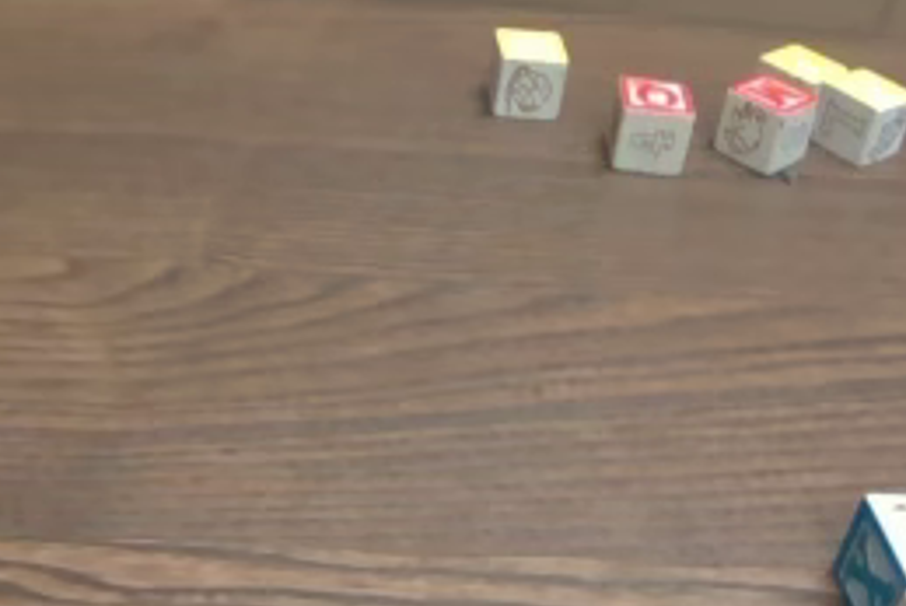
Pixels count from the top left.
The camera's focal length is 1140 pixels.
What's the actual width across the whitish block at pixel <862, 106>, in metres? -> Approximately 0.041 metres.
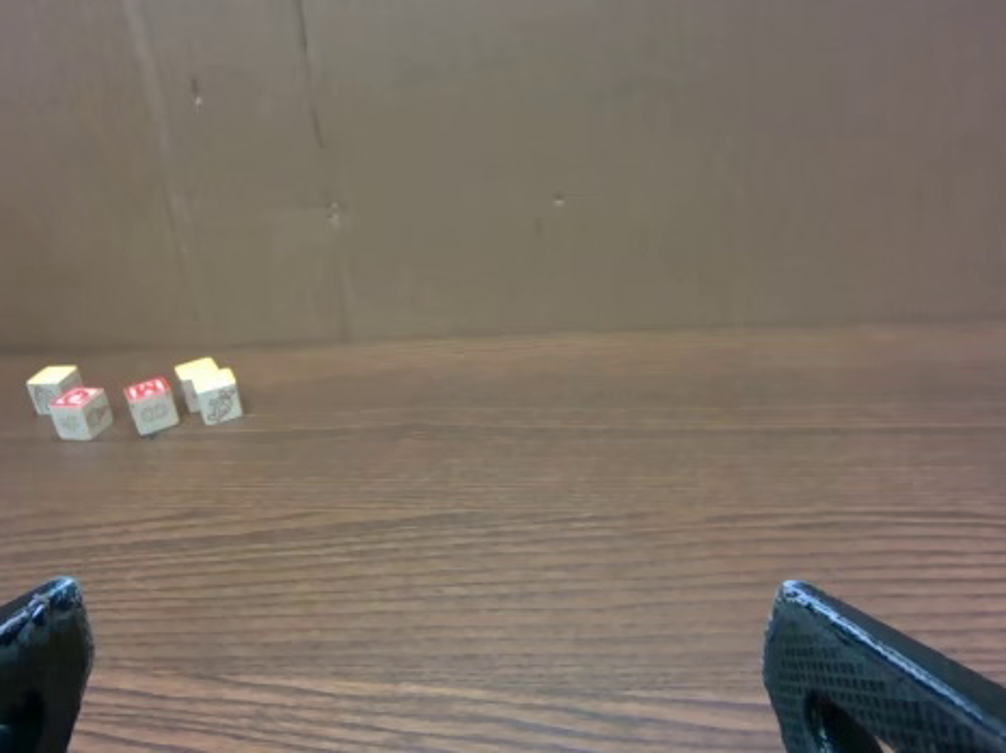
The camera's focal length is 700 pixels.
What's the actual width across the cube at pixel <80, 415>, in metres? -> Approximately 0.043 metres.
